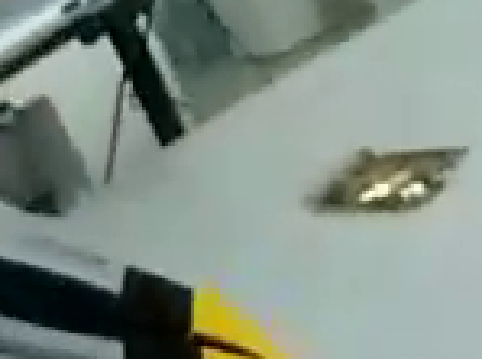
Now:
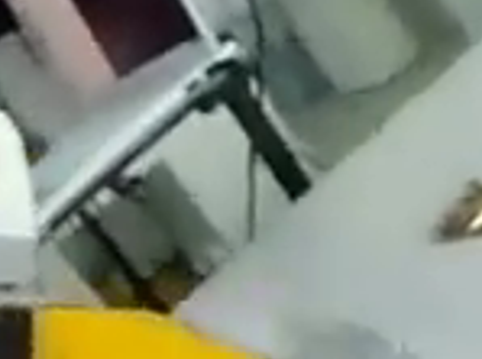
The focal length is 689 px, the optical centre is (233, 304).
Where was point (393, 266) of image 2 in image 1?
[261, 229]
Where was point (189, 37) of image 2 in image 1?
out of view
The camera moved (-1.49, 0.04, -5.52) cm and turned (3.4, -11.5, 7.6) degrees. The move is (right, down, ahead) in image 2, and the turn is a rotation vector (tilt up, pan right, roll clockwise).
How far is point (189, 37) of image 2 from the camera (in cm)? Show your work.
Match in image 1: out of view, so can't triangulate
Depth by eye: about 55.9 cm
